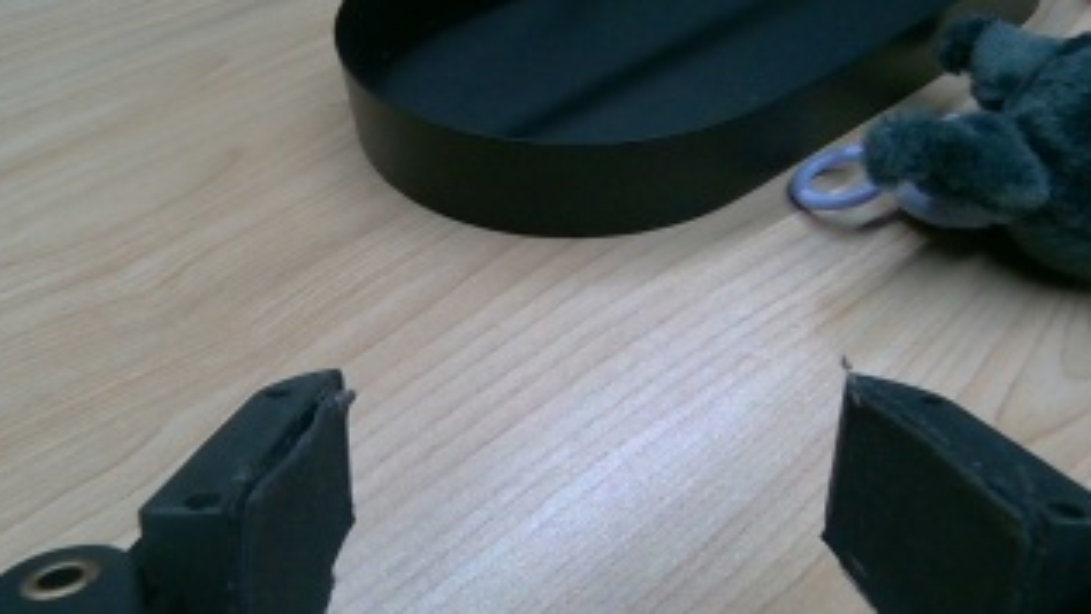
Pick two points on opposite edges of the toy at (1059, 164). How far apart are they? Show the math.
Real size ≈ 5.5 cm
Opposite edges: (1051, 266), (1069, 39)
Size in pixels = √((1069 - 1051)² + (266 - 39)²) = 228 px
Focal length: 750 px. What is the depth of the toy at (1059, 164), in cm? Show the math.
Depth = focal length · real size / size in pixels = 750 · 5.5 / 228 = 18.1 cm
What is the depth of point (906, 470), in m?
0.082
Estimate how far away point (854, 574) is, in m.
0.093
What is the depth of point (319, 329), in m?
0.192
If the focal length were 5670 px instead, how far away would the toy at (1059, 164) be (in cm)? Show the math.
Depth = focal length · real size / size in pixels = 5670 · 5.5 / 228 = 136.8 cm
